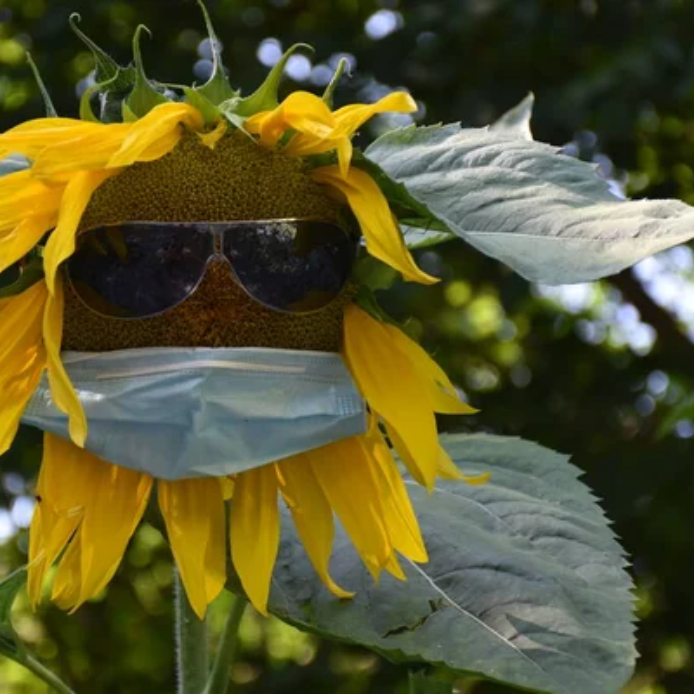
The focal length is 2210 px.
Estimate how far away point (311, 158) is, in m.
1.106
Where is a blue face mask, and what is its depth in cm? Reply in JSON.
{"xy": [203, 406], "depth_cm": 108.7}
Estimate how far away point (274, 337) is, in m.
1.107
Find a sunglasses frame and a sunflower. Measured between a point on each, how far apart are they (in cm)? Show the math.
Sunglasses frame: pixel (226, 259), depth ≈ 110.8 cm
Sunflower: pixel (183, 184), depth ≈ 110.1 cm
Offset in the image plane ≈ 4.3 cm
Depth offset = 110.8 − 110.1 = 0.7 cm
Total distance = √(offset in the image plane² + depth offset²) = √(4.3² + 0.7²) = 4.4 cm
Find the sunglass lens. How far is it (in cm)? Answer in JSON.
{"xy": [137, 268], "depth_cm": 110.8}
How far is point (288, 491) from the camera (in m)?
1.134
